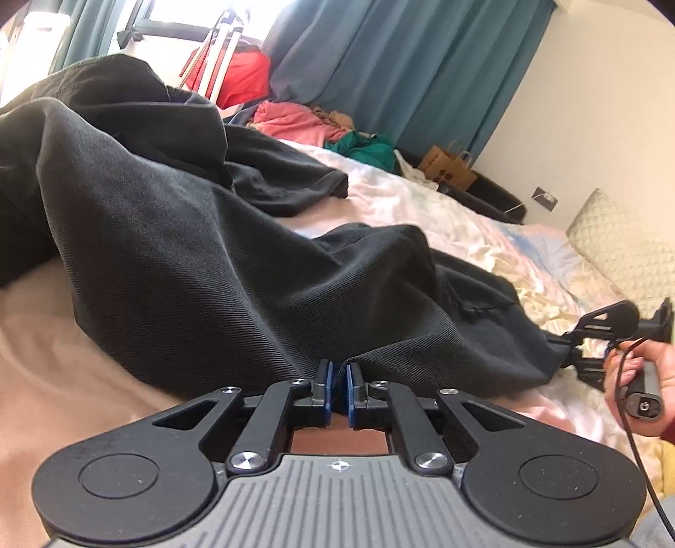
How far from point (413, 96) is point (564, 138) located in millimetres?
955

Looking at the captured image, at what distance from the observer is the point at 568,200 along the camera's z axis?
54.13 inches

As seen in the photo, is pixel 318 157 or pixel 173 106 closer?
pixel 173 106

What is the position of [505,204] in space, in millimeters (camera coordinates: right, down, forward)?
(976, -544, 1652)

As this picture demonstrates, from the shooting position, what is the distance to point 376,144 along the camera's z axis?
4.168ft

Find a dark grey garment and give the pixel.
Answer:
(177,236)

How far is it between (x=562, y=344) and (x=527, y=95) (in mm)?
2125

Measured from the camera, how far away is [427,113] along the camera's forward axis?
5.445ft

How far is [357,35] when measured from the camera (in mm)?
1231

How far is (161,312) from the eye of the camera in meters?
0.129

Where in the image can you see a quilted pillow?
[625,245]

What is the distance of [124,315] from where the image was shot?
125mm

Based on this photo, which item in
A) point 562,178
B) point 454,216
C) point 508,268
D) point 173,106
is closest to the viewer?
point 173,106

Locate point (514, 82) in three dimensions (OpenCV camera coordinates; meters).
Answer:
(1.211, -1.502, 1.595)

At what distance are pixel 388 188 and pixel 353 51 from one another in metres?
1.267

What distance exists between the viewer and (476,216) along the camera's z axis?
0.883 metres

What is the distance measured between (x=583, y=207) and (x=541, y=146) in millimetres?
562

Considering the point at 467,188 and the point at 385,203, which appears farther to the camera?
the point at 467,188

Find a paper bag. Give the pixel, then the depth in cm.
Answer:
[449,169], 167.8 cm

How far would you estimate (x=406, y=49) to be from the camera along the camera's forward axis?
52.94 inches
